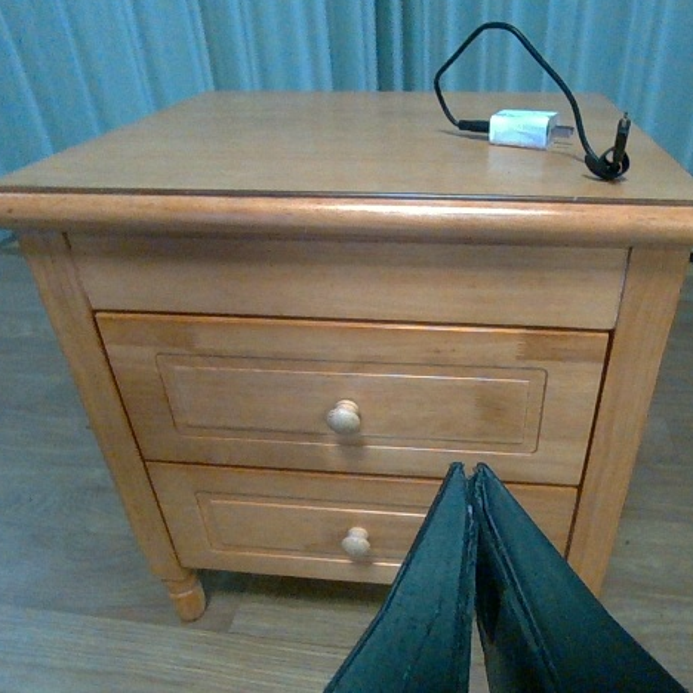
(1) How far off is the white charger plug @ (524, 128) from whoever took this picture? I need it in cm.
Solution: I'd estimate 45.5 centimeters.
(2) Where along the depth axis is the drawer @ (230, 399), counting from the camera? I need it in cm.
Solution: Its depth is about 46.3 centimeters.
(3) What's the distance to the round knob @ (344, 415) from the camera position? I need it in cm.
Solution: Approximately 43.7 centimeters.
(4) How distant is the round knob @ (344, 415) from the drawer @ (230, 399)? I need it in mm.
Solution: Best guess: 96 millimeters.
